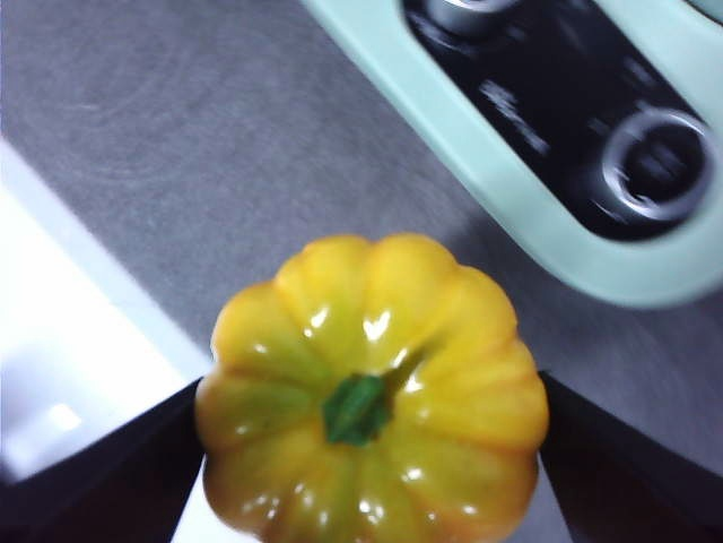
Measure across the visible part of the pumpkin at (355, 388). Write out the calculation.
Physical size: about 6.7 cm
Opposite edges: (198, 388), (543, 388)
Size in the image = 543 - 198 = 345 px
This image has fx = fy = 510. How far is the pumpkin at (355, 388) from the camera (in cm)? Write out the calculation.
Depth = focal length * physical size / size in the image = 510 * 6.7 / 345 = 9.9 cm
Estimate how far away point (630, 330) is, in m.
0.231
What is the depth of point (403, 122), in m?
0.234
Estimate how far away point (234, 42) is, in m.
0.238
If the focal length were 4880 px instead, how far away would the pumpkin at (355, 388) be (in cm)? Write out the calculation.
Depth = focal length * physical size / size in the image = 4880 * 6.7 / 345 = 94.8 cm
